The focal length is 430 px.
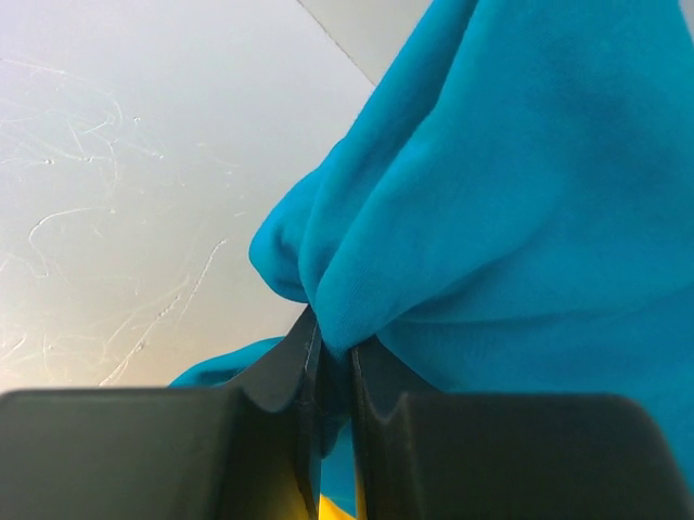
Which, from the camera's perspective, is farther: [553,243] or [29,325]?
[29,325]

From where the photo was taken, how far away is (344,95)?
418 millimetres

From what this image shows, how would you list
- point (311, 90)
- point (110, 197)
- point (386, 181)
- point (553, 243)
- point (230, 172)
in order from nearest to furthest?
point (386, 181), point (553, 243), point (110, 197), point (230, 172), point (311, 90)

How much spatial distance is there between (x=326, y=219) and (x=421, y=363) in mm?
67

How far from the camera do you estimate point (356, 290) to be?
114 mm

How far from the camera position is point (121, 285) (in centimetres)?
34.3

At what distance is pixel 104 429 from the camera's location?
0.031 m

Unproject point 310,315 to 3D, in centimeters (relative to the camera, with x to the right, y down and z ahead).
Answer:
(-0.8, 1.6, 12.8)

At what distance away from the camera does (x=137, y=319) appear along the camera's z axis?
357 millimetres

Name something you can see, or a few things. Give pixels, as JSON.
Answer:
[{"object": "teal-blue t-shirt", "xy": [510, 217]}]

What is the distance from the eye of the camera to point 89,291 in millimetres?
331

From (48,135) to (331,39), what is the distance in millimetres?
254

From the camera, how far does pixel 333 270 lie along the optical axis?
113 mm

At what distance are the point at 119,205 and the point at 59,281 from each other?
7.2 cm

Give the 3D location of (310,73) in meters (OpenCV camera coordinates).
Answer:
(-0.026, -0.177, 0.393)

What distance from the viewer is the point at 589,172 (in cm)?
14.4

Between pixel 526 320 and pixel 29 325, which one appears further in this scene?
pixel 29 325

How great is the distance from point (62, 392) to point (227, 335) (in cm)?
38.8
